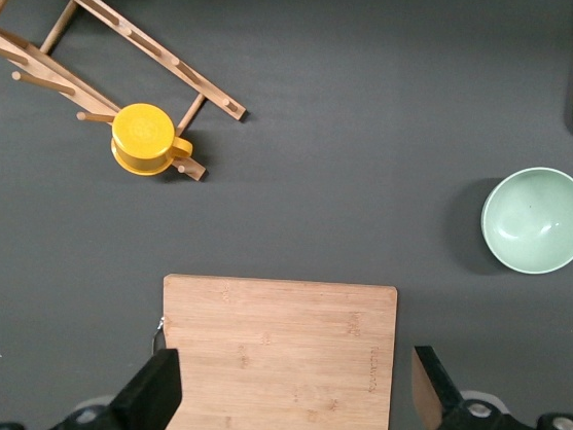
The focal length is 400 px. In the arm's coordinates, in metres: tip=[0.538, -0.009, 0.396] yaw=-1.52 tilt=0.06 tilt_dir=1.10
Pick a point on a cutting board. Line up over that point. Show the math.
Cutting board: at (286, 361)
Spot straight below the gripper: (330, 249)
Error right in the image ≈ -0.066 m
Error up in the image ≈ -0.158 m
Image right, in the arm's axes = (cos(yaw), sin(yaw)) = (cos(-1.52), sin(-1.52)) = (0.051, -0.999)
Image up, in the arm's axes = (-sin(yaw), cos(yaw)) = (0.999, 0.051)
Move = error right * image right + error up * image up = -0.066 * (0.051, -0.999) + (-0.158) * (0.999, 0.051) = (-0.161, 0.058) m
Target = tip + move = (0.538, -0.009) + (-0.161, 0.058) = (0.377, 0.049) m
Length of the move = sqrt((-0.161)^2 + 0.058^2) = 0.171 m
Lined up before the move (within 0.02 m)? 0.171 >= 0.02, so no
